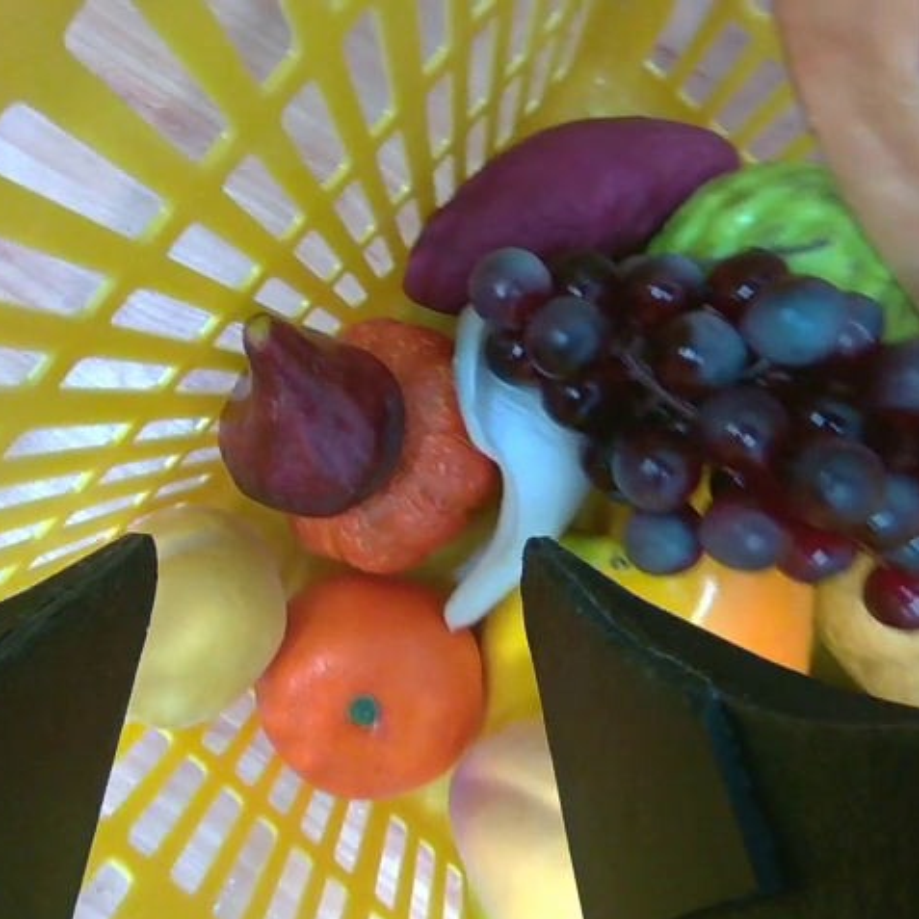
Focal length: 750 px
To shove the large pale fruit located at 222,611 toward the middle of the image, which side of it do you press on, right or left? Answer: left
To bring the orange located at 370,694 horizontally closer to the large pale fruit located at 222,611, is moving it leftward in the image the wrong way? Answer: no
